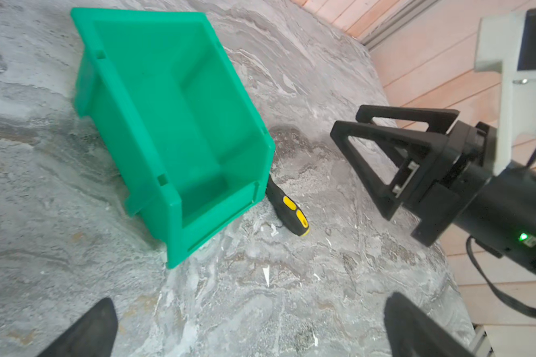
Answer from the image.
<question>How wide must the gripper open to fit around the green bin seen at (x=162, y=97)? Reply in plain English.</question>
<answer>The green bin seen at (x=162, y=97) has a width of 129mm.</answer>
<question>What depth would a depth sensor at the camera report for the green bin seen at (x=162, y=97)? Reply in plain English.</question>
<answer>The green bin seen at (x=162, y=97) sits 292mm from the camera.</answer>
<question>How far is the screwdriver seen at (x=291, y=216) from where the picture was taken? Reply in plain English.</question>
<answer>Seen from the camera, the screwdriver seen at (x=291, y=216) lies at a depth of 326mm.</answer>
